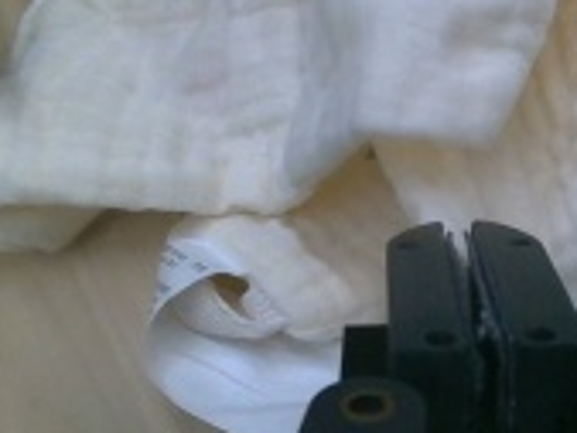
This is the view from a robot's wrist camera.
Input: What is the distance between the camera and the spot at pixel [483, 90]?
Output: 113 mm
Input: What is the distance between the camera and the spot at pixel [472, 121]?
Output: 112 mm
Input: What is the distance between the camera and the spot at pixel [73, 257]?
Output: 166 mm
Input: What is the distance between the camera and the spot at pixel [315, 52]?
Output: 140 mm
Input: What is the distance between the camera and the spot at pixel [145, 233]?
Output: 164 mm
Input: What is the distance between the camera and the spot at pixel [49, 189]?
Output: 148 mm
